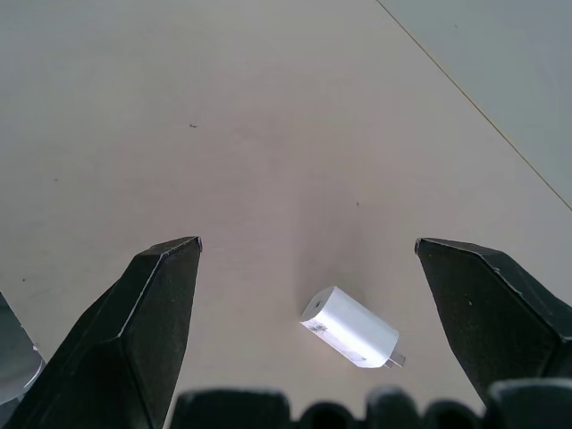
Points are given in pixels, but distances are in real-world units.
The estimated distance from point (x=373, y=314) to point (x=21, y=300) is 19.8 cm.
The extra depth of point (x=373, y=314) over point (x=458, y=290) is 12.8 cm.
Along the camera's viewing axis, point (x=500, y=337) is 6.7 cm out.
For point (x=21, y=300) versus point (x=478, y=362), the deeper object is point (x=21, y=300).
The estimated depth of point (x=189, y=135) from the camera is 25.9 cm.
